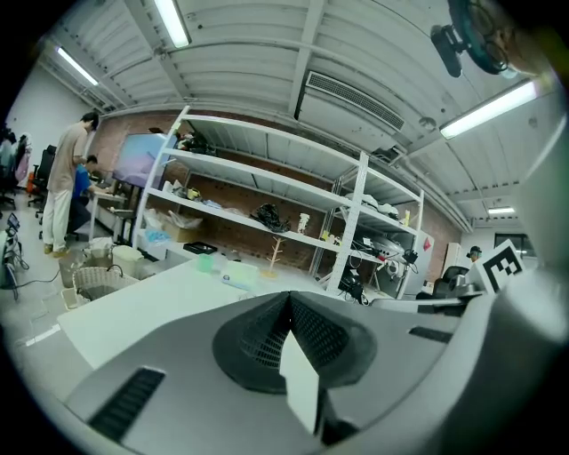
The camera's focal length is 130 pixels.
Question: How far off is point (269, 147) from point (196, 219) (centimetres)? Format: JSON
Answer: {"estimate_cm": 111.6}

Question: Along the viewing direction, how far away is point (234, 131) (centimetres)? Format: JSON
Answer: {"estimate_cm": 117.1}

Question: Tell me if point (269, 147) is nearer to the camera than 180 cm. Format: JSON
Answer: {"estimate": true}

